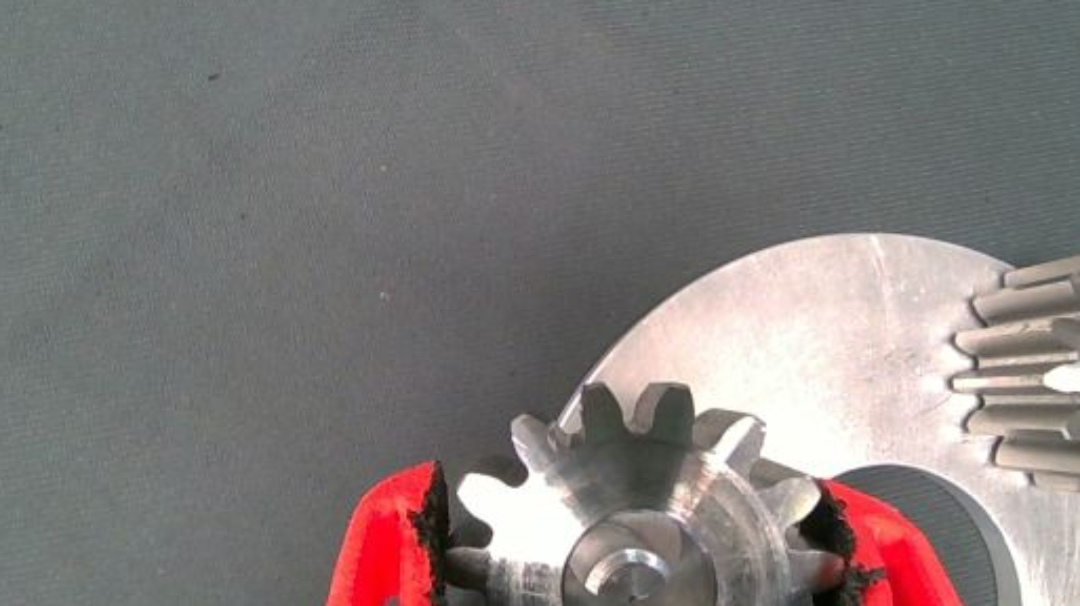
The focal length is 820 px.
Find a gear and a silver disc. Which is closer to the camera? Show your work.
Gear: at (645, 571), depth ≈ 8.3 cm
Silver disc: at (817, 335), depth ≈ 14.9 cm
Comparison: 8.3 < 14.9
Closer to the camera: gear
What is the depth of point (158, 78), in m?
0.149
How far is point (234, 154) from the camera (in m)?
0.149
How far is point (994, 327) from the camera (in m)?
0.140
